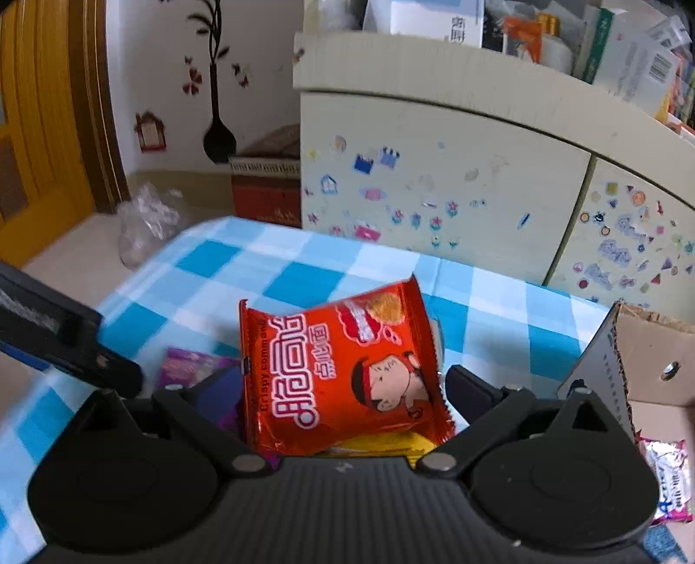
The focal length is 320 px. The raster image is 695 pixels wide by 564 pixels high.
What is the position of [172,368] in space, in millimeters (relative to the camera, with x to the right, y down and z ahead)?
(-96, 43, 160)

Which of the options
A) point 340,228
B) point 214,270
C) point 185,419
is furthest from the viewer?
point 340,228

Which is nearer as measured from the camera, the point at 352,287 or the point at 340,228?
the point at 352,287

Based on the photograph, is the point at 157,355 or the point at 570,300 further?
the point at 570,300

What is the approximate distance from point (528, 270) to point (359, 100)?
22.1 centimetres

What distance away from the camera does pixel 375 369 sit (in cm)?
14.2

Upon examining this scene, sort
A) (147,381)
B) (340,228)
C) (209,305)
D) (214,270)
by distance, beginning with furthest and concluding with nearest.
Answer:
1. (340,228)
2. (214,270)
3. (209,305)
4. (147,381)

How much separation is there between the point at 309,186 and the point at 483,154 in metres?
0.17

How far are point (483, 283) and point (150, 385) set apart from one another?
283mm

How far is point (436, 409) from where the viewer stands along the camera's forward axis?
13.3 cm

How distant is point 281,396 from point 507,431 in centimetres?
9.6

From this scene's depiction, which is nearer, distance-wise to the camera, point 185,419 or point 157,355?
point 185,419

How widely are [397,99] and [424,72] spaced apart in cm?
3.4

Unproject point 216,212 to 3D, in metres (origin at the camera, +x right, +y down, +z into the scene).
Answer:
(-0.405, -0.254, 0.951)

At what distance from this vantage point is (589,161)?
0.650 ft

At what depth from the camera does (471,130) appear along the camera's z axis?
0.734 feet

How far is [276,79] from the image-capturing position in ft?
2.21

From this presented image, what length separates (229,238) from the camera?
32.3 centimetres

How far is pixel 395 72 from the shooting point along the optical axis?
21.4cm

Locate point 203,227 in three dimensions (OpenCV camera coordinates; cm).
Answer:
(-16.0, -7.4, 34.3)

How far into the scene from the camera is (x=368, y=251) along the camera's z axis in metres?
0.31

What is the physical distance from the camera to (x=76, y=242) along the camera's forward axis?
0.83m

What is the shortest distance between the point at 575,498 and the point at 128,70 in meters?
1.31
